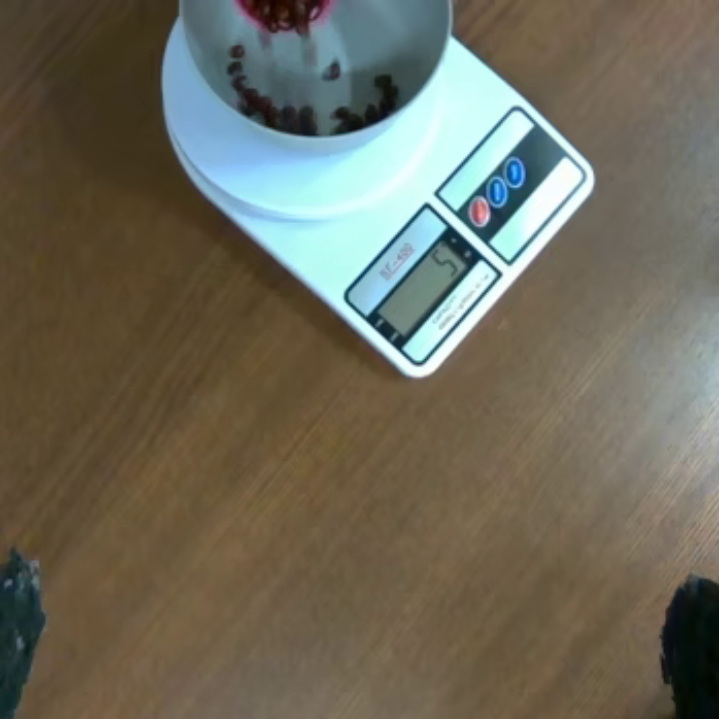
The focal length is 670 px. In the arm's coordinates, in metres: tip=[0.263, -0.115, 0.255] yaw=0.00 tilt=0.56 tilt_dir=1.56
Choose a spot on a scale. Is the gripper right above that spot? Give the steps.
Scale: at (406, 223)
Where the gripper would land: (357, 488)
Gap right in the image ~ 0.025 m
Gap up in the image ~ 0.139 m
Image right, in the arm's axes = (cos(yaw), sin(yaw)) = (cos(0.00), sin(0.00)) = (1.000, 0.000)
Image up, in the arm's axes = (-sin(yaw), cos(yaw)) = (0.000, 1.000)
Move = gap right * image right + gap up * image up = 0.025 * (1.000, 0.000) + 0.139 * (0.000, 1.000) = (0.025, 0.139) m
Goal = tip + move = (0.263, -0.115) + (0.025, 0.139) = (0.288, 0.024) m
Length of the move = sqrt(0.025**2 + 0.139**2) = 0.141 m
Lined up (within 0.02 m)? 0.141 >= 0.02, so no
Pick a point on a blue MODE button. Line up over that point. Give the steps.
Blue MODE button: at (516, 174)
Where the gripper would land: (357, 488)
Gap right in the image ~ 0.083 m
Gap up in the image ~ 0.168 m
Image right, in the arm's axes = (cos(yaw), sin(yaw)) = (cos(0.00), sin(0.00)) = (1.000, 0.000)
Image up, in the arm's axes = (-sin(yaw), cos(yaw)) = (0.000, 1.000)
Move = gap right * image right + gap up * image up = 0.083 * (1.000, 0.000) + 0.168 * (0.000, 1.000) = (0.083, 0.168) m
Goal = tip + move = (0.263, -0.115) + (0.083, 0.168) = (0.346, 0.053) m
Length of the move = sqrt(0.083**2 + 0.168**2) = 0.187 m
Lined up before moving (within 0.02 m)? 0.187 >= 0.02, so no
